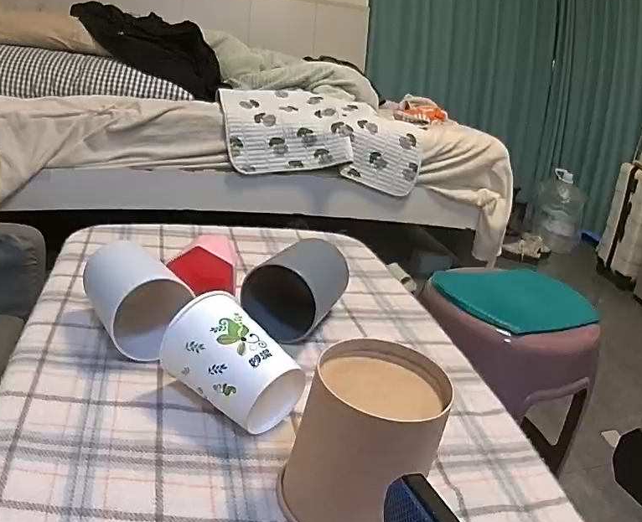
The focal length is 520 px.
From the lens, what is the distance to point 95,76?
155.0 centimetres

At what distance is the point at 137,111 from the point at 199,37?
48.0 centimetres

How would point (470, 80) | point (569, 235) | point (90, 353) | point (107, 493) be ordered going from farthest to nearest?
point (470, 80) → point (569, 235) → point (90, 353) → point (107, 493)

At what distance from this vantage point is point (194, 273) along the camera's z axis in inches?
17.40

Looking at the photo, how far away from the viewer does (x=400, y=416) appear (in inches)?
9.41

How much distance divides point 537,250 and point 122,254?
2551 mm

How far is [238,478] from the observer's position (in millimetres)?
284

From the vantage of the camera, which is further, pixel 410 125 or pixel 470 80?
pixel 470 80

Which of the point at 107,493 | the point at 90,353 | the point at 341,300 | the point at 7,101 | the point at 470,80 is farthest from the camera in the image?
the point at 470,80

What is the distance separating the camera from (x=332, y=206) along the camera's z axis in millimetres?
1733

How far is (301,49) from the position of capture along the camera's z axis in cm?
298.4

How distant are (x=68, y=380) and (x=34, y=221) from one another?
1394 millimetres

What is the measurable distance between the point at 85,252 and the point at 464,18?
3.411 meters

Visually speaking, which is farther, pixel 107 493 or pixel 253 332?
pixel 253 332

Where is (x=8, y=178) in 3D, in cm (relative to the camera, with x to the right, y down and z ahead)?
(-93.7, -28.4, 137.2)

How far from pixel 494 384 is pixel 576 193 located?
8.440 feet

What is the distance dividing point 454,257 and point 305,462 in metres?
2.023

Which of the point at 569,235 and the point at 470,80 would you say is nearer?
the point at 569,235

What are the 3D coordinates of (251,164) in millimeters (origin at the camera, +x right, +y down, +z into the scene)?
(-207, -303, 1595)

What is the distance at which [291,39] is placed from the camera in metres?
2.944

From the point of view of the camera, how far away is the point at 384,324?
50.8cm

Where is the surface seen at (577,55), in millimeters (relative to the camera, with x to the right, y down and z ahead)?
(1998, -1545, 3309)

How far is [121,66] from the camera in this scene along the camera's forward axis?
159.8 cm
